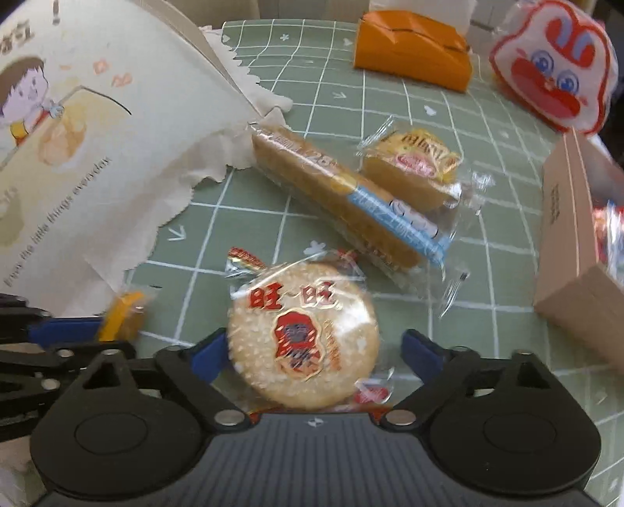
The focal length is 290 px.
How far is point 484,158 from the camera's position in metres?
0.241

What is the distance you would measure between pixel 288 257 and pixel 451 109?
0.266 meters

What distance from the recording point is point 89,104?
13.4 centimetres

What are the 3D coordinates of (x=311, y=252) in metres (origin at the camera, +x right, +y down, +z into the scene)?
(-0.002, -0.007, 0.186)

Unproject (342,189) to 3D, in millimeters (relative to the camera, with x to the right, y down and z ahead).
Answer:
(16, -43, 166)

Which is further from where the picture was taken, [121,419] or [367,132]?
[367,132]

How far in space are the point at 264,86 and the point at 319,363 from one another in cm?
30.1

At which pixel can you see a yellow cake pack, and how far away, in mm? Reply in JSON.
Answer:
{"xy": [413, 168], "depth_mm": 181}

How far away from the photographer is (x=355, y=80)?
0.293m

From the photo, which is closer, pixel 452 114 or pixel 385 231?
pixel 385 231

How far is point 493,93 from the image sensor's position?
318 millimetres

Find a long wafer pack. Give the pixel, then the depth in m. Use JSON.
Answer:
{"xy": [343, 207], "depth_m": 0.168}

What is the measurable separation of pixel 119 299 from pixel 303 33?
45.2cm

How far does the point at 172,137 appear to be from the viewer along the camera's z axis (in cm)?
18.8

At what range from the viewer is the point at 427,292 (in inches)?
6.89

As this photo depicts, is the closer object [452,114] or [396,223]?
[396,223]

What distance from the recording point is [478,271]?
7.21 inches

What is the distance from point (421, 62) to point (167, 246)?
1.138ft

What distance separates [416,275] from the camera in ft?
0.592
